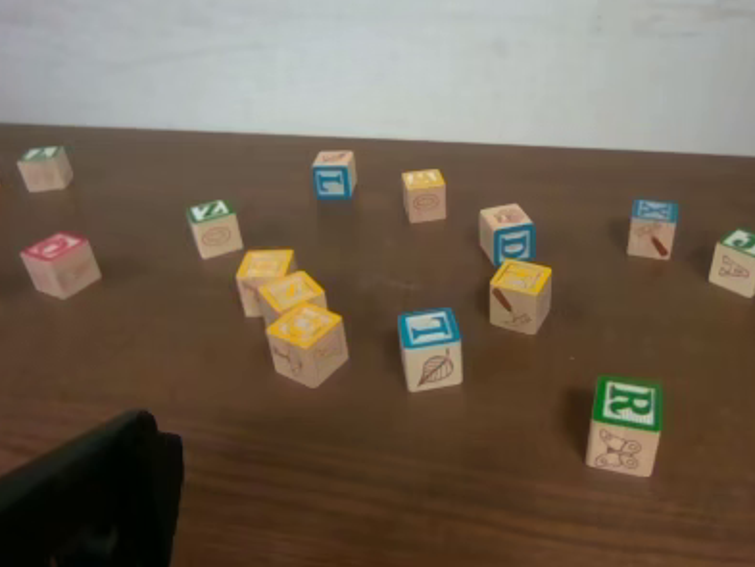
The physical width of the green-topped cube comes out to 3.1 cm.
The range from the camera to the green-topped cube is 27.7 cm.
